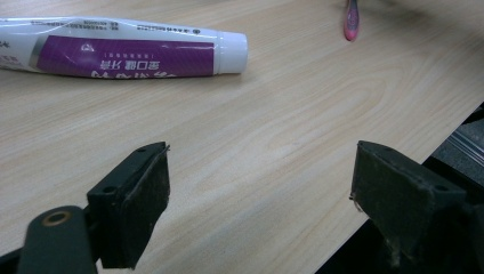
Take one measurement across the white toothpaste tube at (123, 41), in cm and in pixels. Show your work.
Real size ≈ 3.6 cm
Opposite edges: (123, 19), (123, 78)
Size in pixels = 78 - 19 = 59 px
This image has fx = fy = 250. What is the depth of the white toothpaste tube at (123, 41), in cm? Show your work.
Depth = focal length * real size / size in pixels = 250 * 3.6 / 59 = 15.3 cm
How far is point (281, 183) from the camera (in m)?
0.142
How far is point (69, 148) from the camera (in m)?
0.135
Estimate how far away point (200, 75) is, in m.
0.177
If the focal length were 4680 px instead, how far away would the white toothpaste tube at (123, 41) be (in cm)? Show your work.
Depth = focal length * real size / size in pixels = 4680 * 3.6 / 59 = 285.6 cm
